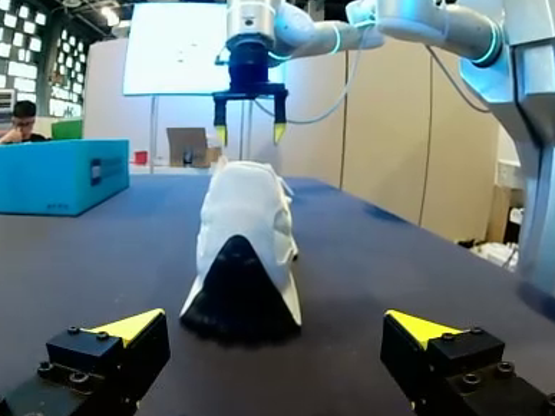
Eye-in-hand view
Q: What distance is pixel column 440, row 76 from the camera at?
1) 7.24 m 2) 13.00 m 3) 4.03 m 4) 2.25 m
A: 4)
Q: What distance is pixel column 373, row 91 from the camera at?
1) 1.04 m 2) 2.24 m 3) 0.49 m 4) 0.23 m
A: 2)
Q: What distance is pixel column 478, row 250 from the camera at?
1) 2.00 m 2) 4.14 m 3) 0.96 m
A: 1)
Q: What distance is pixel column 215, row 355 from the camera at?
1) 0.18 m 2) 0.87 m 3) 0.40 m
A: 1)
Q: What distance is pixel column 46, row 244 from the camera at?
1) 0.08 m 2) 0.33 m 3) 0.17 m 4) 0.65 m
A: 2)
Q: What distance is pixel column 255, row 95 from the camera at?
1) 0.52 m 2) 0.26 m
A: 1)
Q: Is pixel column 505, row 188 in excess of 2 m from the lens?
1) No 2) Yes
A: 2)
